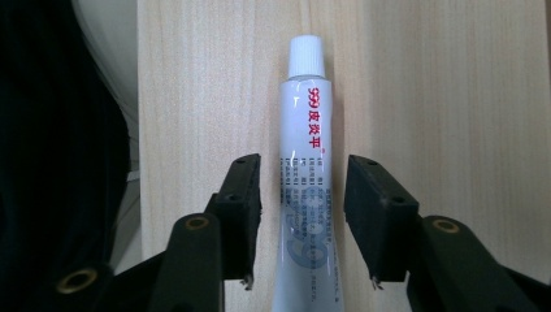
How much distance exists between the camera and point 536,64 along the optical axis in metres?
0.112

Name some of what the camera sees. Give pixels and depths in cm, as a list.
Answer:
- tube [306,189]: 10.6 cm

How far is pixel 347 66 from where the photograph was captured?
12.4cm

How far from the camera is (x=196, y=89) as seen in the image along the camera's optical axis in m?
0.134

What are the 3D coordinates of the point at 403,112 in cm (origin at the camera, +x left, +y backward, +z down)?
(-5.5, -12.0, -1.8)

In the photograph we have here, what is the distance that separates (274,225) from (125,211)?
0.558 feet

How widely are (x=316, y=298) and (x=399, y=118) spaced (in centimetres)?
7.9

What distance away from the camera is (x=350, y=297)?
4.77 inches

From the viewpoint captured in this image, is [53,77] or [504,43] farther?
[53,77]

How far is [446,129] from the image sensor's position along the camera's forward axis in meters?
0.117

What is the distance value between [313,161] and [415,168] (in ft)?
0.152

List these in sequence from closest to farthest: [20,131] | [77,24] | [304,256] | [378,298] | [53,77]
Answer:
[304,256] → [378,298] → [20,131] → [53,77] → [77,24]

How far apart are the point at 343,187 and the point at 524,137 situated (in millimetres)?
74

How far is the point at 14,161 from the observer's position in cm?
17.0

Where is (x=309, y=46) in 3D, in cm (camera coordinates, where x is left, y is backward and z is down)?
(-1.3, -10.9, -4.2)

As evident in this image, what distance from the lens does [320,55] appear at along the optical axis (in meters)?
0.110

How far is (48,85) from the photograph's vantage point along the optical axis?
7.34 inches

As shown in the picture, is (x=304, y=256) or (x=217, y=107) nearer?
(x=304, y=256)
